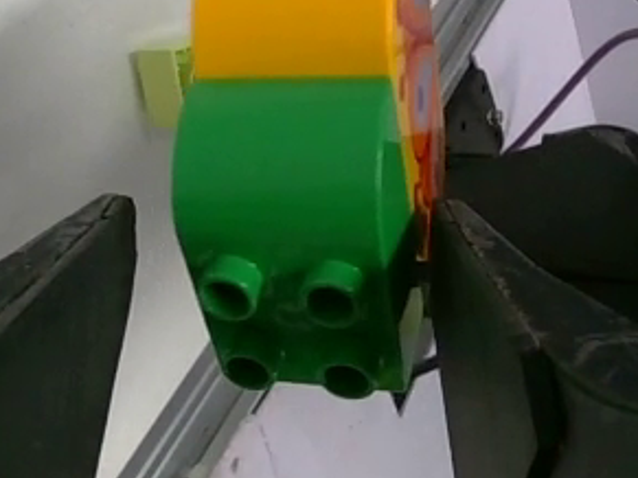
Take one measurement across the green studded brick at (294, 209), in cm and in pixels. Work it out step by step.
Actual span ≈ 4.9 cm
Opposite edges: (294, 80), (294, 380)
Apparent span = 380 - 80 = 300 px
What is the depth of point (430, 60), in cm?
15.6
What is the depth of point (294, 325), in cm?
13.2
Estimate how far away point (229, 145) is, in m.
0.13
